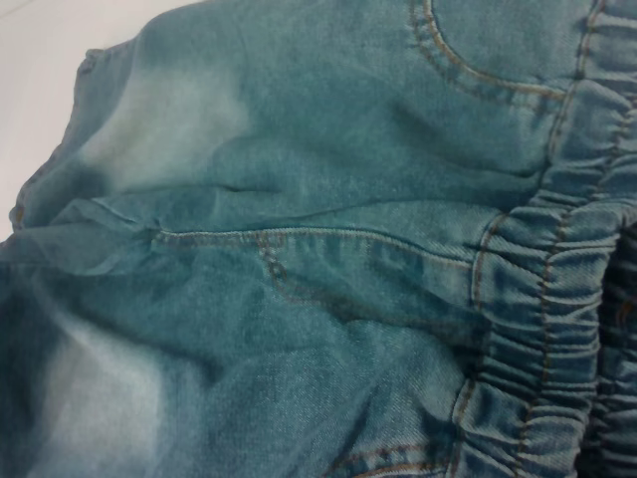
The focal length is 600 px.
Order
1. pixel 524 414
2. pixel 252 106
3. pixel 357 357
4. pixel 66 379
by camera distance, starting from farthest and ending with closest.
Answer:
pixel 66 379
pixel 252 106
pixel 357 357
pixel 524 414

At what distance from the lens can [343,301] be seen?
283 millimetres

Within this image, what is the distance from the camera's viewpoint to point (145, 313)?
387 mm

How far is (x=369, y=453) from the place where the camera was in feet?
0.82

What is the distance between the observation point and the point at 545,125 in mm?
236

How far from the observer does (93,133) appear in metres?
0.50

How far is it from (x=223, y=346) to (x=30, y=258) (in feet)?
0.81

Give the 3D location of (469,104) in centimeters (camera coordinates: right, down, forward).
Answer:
(6.2, -5.9, 26.1)

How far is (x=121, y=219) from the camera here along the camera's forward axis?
39.0cm

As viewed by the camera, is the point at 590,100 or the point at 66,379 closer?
the point at 590,100

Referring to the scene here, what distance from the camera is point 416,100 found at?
279 millimetres

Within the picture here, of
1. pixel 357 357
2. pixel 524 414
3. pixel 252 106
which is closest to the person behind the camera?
pixel 524 414

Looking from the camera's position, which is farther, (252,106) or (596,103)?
(252,106)

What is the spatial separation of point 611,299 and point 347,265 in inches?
4.45

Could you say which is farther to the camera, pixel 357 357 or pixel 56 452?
pixel 56 452

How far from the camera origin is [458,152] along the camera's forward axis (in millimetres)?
259

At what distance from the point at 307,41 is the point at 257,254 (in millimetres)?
119

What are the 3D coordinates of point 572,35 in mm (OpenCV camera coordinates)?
(96, -79, 235)

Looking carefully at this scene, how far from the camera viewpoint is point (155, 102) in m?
0.44

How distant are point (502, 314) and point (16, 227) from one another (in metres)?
0.45

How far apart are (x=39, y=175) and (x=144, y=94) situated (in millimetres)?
150

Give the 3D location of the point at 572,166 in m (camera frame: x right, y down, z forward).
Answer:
(0.092, -0.027, 0.225)

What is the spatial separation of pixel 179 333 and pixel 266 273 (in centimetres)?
7.5
